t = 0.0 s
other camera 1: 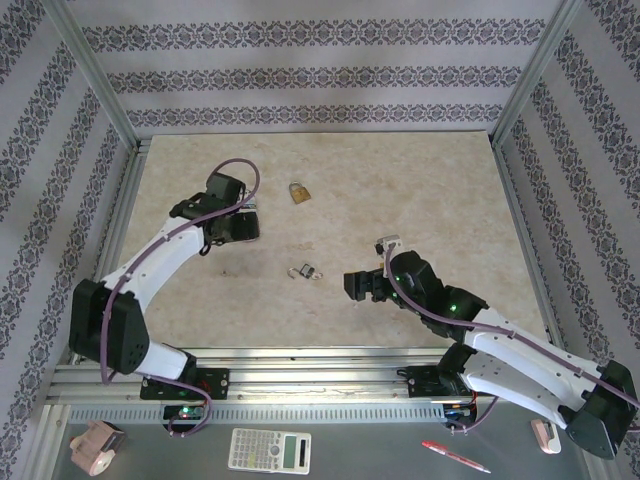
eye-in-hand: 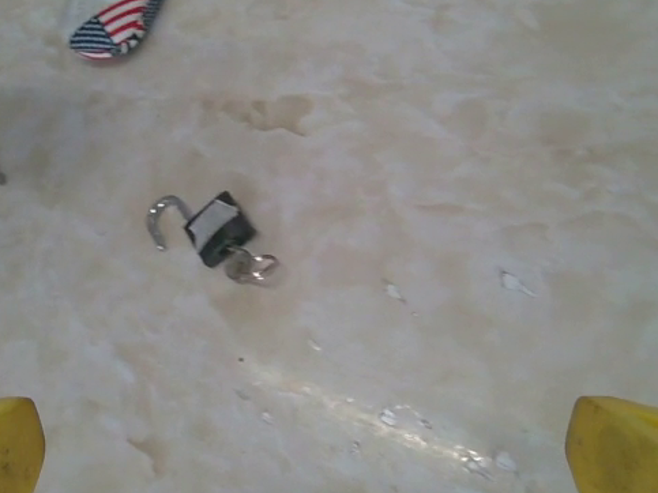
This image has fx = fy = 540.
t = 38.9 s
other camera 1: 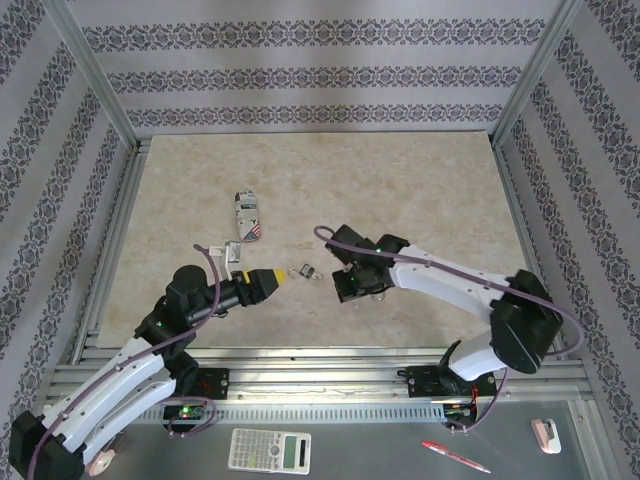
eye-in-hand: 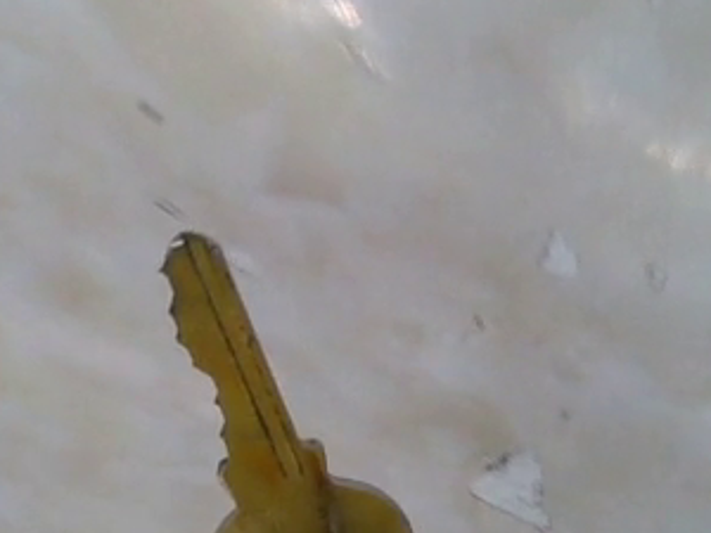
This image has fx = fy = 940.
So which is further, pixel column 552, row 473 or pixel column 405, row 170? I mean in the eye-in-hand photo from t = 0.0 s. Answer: Pixel column 405, row 170
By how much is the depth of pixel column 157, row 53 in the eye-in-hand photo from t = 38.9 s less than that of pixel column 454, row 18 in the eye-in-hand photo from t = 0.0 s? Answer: 0.141 metres
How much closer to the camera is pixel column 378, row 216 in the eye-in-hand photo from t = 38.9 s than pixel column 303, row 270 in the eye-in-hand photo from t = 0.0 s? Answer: 0.106 metres
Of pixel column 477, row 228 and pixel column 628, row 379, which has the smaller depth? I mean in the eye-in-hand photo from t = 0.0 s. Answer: Pixel column 628, row 379
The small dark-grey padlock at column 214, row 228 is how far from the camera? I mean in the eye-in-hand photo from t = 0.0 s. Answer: 0.276 metres
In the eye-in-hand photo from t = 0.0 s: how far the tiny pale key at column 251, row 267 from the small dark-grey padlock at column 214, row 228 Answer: 0.028 metres
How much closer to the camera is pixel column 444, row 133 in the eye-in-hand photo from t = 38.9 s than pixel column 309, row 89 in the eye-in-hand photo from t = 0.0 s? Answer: 0.153 metres
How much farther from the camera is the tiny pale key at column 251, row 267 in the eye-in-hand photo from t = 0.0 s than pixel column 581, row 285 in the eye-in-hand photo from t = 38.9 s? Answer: 0.114 metres
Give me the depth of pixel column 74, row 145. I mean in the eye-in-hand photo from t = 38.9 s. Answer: 0.164 metres
